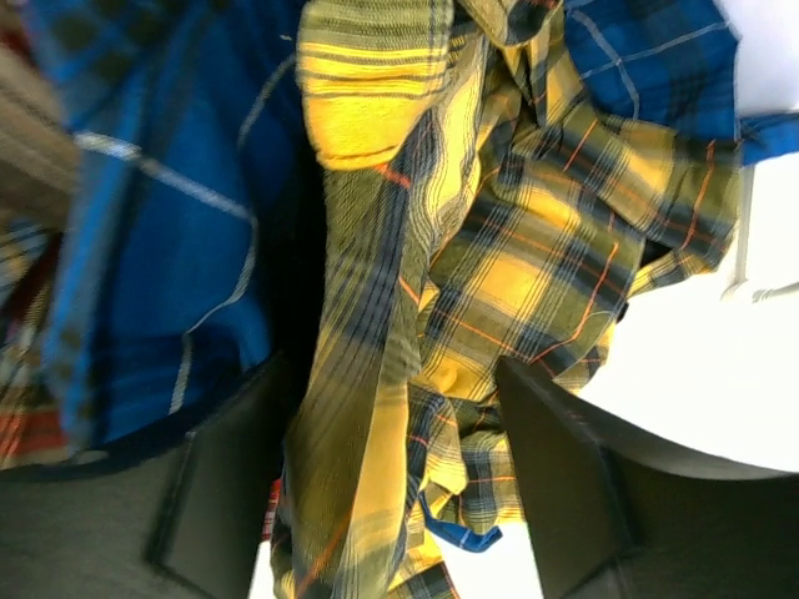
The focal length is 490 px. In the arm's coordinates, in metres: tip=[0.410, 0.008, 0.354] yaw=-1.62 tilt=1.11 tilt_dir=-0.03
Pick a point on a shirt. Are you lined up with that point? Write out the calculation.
Shirt: at (497, 205)
Going straight down, the gripper lands at: (395, 367)
Error right in the image ≈ 0.080 m
Error up in the image ≈ 0.179 m
Image right, in the arm's axes = (cos(yaw), sin(yaw)) = (cos(-1.62), sin(-1.62)) = (-0.049, -0.999)
Image up, in the arm's axes = (-sin(yaw), cos(yaw)) = (0.999, -0.049)
Move = error right × image right + error up × image up = 0.080 × (-0.049, -0.999) + 0.179 × (0.999, -0.049) = (0.175, -0.089) m
New position = tip + move = (0.410, 0.008) + (0.175, -0.089) = (0.585, -0.081) m
Length of the move = √(0.175² + (-0.089)²) = 0.196 m
Lined up (within 0.02 m)? 0.196 ≥ 0.02, so no
